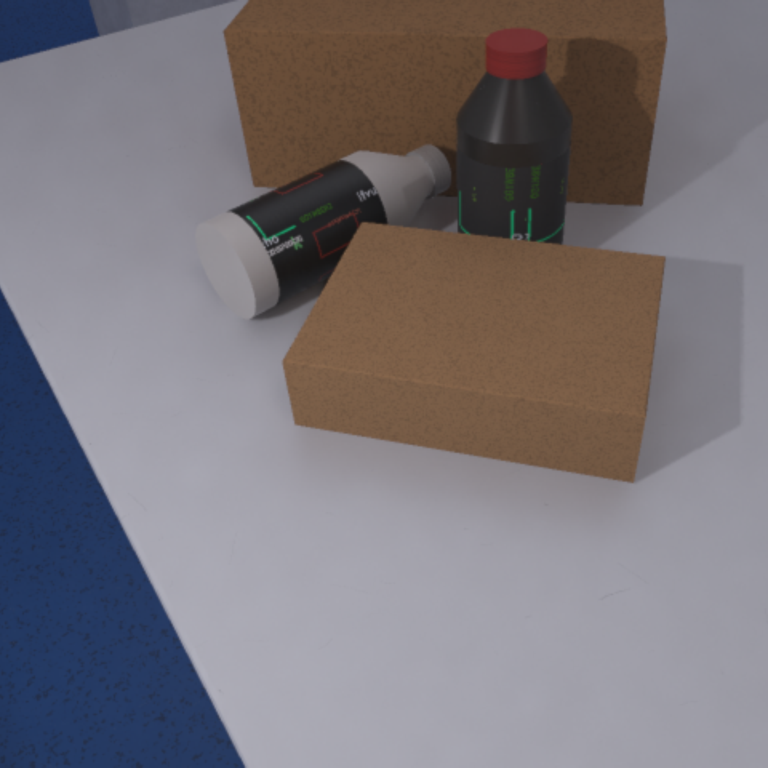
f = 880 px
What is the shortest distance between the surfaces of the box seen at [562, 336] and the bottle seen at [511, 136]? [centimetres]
1.0 cm
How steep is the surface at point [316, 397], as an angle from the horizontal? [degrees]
90 deg
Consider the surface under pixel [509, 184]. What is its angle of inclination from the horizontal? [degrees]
90 deg
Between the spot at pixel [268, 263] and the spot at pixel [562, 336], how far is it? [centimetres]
15.9 cm
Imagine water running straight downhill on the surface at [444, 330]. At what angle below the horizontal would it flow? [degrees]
0 deg
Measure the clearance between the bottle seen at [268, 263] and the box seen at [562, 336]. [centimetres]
0.4 cm
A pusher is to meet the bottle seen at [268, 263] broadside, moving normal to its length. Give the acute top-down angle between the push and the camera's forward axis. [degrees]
40 deg
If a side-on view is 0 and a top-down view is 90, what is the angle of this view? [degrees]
43 deg
